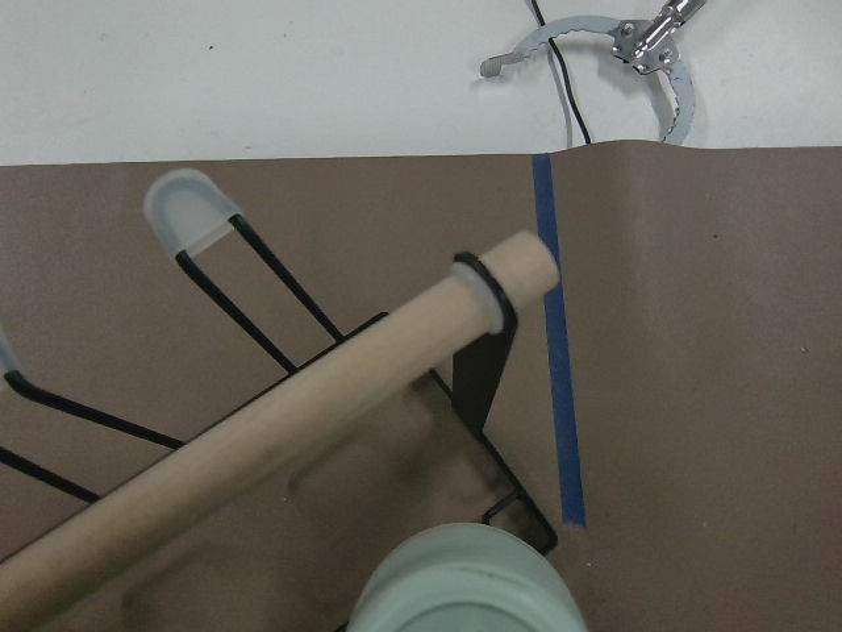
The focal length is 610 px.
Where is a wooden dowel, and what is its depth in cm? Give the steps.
Position in the image: (303, 415)
Edges: (217, 426), (254, 483)
Span in pixels = √((254 - 217)² + (483 - 426)²) = 68 px
Physical span ≈ 1.3 cm
Distance = focal length · physical span / span in pixels = 610 · 1.3 / 68 = 11.7 cm
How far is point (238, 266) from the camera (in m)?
0.319
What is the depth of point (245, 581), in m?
0.267
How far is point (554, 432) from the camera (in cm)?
29.0
